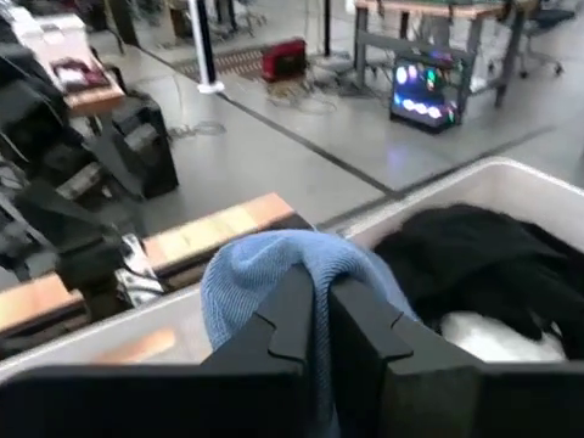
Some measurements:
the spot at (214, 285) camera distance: 0.4 feet
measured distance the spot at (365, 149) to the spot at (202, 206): 4.3 feet
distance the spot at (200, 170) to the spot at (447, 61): 6.6 feet
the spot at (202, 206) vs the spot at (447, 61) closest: The spot at (202, 206)
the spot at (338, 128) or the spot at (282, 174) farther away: The spot at (338, 128)
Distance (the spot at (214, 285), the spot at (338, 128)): 10.8 feet
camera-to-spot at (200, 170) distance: 9.1 feet
